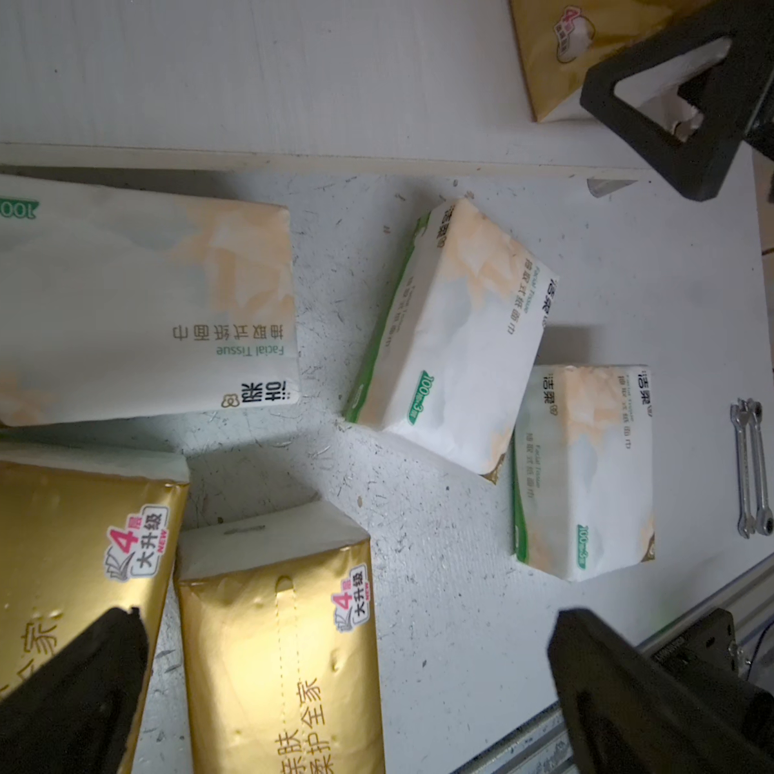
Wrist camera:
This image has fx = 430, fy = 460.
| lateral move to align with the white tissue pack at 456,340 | right: 0.059 m |
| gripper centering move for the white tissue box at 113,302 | left: 0.091 m / up: 0.040 m |
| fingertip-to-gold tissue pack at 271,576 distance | 0.091 m |
